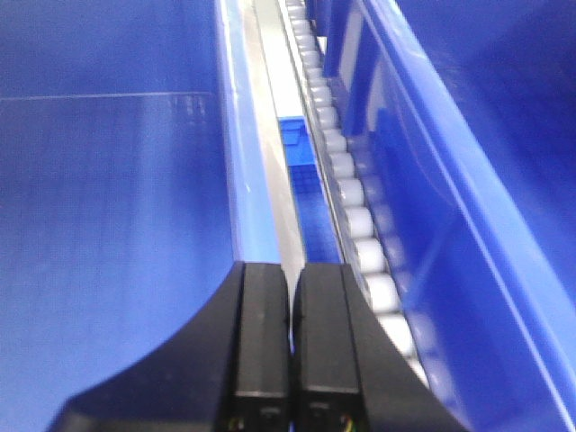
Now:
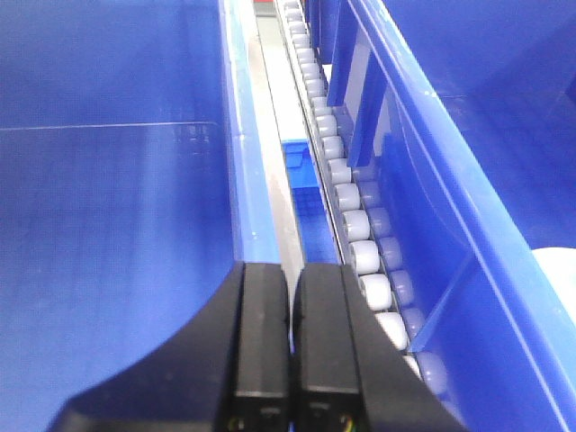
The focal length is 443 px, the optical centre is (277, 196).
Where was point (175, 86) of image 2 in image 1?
[170, 55]
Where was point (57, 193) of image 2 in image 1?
[55, 162]
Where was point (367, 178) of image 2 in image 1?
[361, 148]
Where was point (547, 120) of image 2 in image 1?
[540, 91]
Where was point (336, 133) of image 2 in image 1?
[331, 104]
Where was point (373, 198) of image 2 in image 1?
[367, 166]
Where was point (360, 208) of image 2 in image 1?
[354, 176]
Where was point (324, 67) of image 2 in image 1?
[319, 38]
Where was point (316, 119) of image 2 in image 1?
[311, 90]
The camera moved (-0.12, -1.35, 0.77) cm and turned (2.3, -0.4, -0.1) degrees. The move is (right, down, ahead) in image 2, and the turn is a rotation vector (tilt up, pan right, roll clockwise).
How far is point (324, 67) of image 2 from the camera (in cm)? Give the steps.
Same point in image 1: (319, 38)
Lens distortion: small
With the camera's turn undone = (319, 38) rotated by (-2.3, 0.4, 0.1) degrees = (322, 58)
Parallax in y = 58 − 67 = -9 px, too small to triangulate
Depth by eye ≈ 62.0 cm
